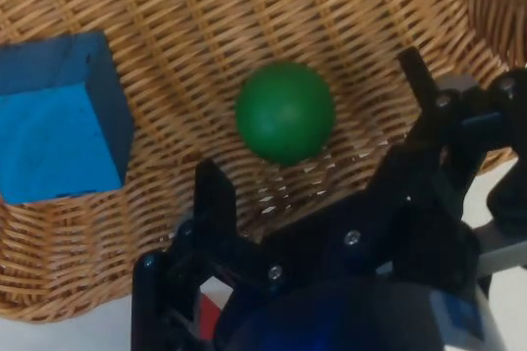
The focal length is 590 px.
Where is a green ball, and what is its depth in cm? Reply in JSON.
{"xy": [285, 104], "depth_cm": 23.6}
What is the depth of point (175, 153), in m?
0.299
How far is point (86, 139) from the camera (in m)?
0.230
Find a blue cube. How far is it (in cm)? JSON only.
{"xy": [44, 112], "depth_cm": 22.2}
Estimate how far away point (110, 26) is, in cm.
25.7
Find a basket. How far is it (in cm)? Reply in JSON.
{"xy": [190, 23], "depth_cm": 25.7}
